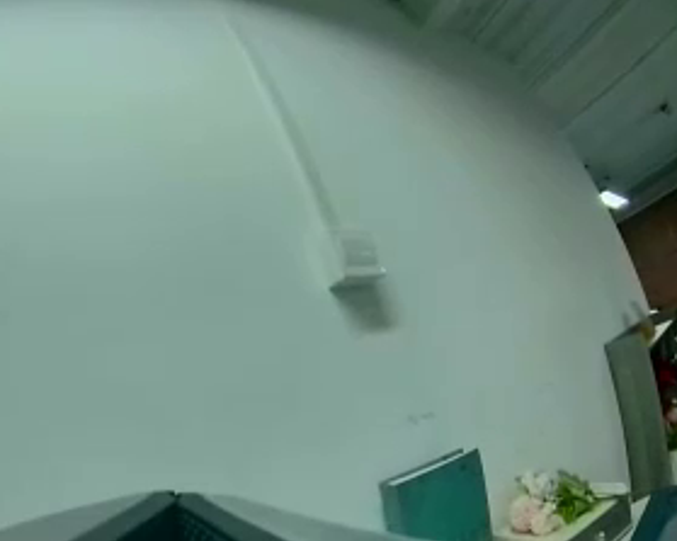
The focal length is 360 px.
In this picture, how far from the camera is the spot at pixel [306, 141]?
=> 717 mm
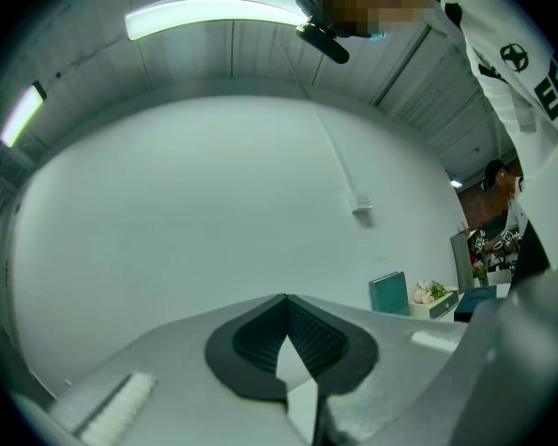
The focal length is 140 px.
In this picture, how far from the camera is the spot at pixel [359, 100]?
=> 1061 mm
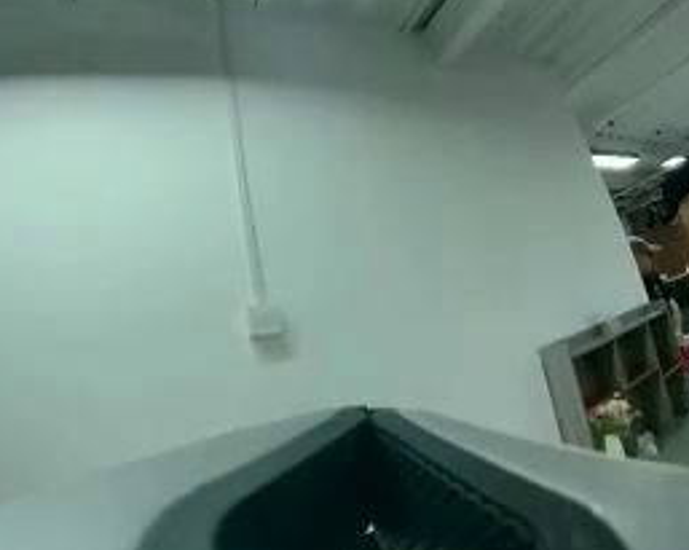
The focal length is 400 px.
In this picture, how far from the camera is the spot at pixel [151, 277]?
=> 1055 mm
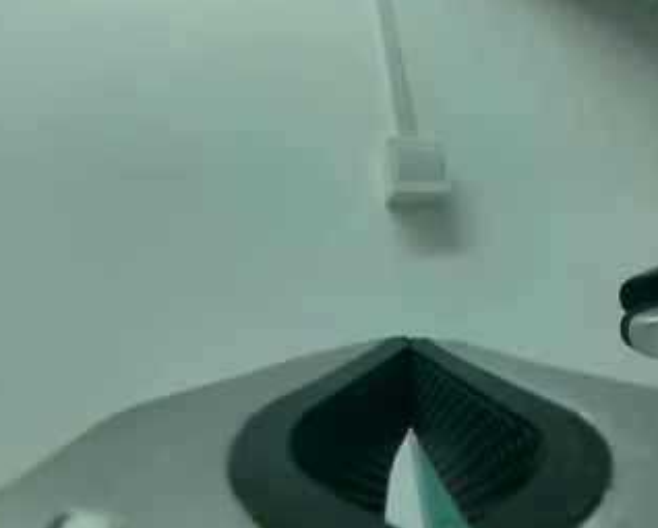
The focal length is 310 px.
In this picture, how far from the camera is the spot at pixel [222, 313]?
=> 369 mm
